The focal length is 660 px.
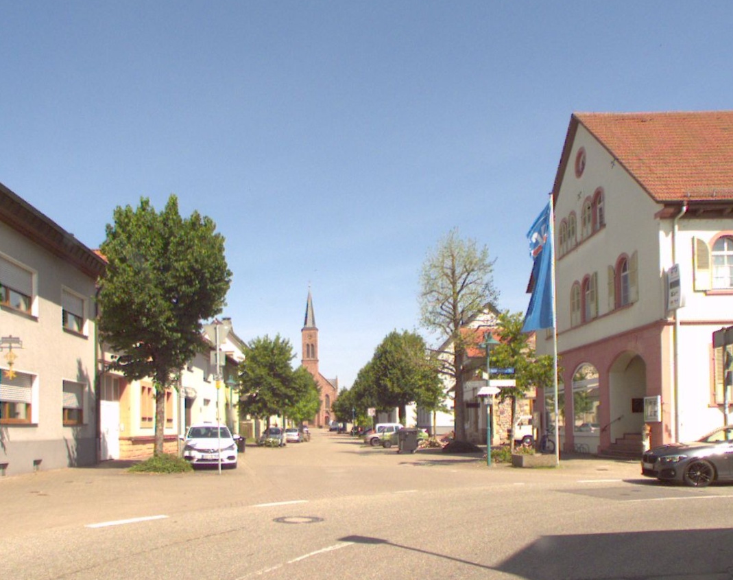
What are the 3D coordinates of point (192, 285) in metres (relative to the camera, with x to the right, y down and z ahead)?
(-5.07, -0.08, 19.07)

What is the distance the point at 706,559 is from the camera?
22.7 feet

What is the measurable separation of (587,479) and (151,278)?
1257cm

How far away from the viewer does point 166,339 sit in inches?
748

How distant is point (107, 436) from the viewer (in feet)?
82.7

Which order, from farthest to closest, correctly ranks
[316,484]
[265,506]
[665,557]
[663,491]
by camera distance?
[316,484]
[663,491]
[265,506]
[665,557]

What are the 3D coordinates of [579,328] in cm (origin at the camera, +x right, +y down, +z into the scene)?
(918, 182, 3024)

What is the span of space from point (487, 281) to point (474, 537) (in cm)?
2679

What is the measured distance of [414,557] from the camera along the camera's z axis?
271 inches

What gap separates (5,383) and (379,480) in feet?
33.6

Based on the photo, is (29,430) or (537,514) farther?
(29,430)

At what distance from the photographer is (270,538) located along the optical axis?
7.95 m

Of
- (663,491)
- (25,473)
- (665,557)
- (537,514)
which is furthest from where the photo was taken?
(25,473)

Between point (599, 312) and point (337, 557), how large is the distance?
23.3 meters

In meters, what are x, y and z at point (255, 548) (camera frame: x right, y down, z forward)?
(-1.30, 2.95, 7.28)

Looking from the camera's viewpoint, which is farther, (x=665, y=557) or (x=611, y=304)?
(x=611, y=304)

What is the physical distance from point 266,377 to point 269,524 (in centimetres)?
4069

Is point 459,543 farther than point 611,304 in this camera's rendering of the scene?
No

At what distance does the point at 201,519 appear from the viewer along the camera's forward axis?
9.51 m

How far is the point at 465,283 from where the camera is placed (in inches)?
1355

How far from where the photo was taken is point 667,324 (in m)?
22.9

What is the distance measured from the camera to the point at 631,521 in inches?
381

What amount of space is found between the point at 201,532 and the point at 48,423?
13.0 metres
